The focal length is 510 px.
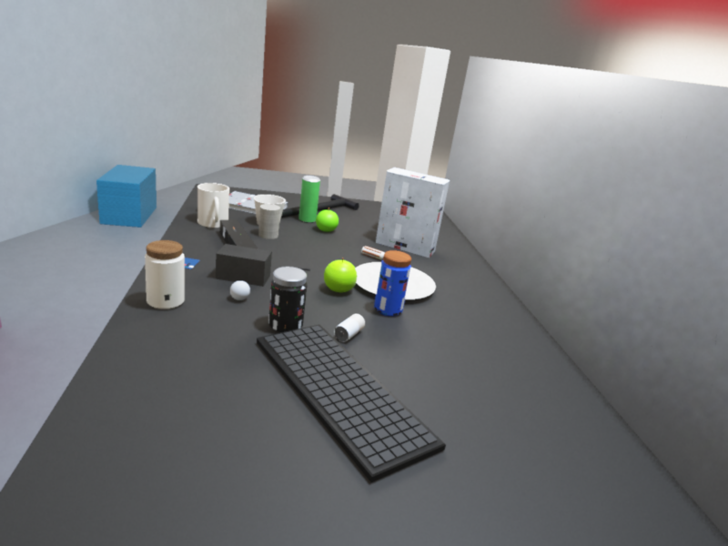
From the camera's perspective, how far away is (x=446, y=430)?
2.536ft

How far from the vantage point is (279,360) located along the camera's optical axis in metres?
0.85

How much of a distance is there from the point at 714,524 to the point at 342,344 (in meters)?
0.61

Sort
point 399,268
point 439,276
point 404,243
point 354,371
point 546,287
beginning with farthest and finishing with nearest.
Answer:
point 404,243 > point 439,276 > point 546,287 > point 399,268 > point 354,371

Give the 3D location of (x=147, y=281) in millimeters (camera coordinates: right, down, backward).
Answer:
(-405, 16, -959)

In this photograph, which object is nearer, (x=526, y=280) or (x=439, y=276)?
(x=526, y=280)

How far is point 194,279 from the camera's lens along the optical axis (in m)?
1.11

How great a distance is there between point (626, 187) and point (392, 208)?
64.6 centimetres

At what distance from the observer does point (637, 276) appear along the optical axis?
853 mm

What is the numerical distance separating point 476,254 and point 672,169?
0.73 meters

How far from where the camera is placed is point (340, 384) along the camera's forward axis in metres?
0.81

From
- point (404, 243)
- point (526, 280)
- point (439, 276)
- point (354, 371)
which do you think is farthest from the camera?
point (404, 243)

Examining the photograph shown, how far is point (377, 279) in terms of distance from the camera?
1.23 m

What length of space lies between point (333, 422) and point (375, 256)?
2.215 ft

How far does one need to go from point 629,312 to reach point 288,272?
598 mm

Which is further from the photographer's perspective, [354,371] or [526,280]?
[526,280]

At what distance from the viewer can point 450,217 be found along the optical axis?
179.2cm

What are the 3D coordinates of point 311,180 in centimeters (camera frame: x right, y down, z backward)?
(-15.3, -27.0, -149.6)

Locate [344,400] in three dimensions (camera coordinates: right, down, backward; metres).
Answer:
(-0.030, 0.195, -0.783)

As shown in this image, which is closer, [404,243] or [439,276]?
[439,276]

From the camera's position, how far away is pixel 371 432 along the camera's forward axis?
0.72 meters

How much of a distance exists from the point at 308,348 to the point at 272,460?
256mm

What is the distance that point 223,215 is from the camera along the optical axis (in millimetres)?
1413
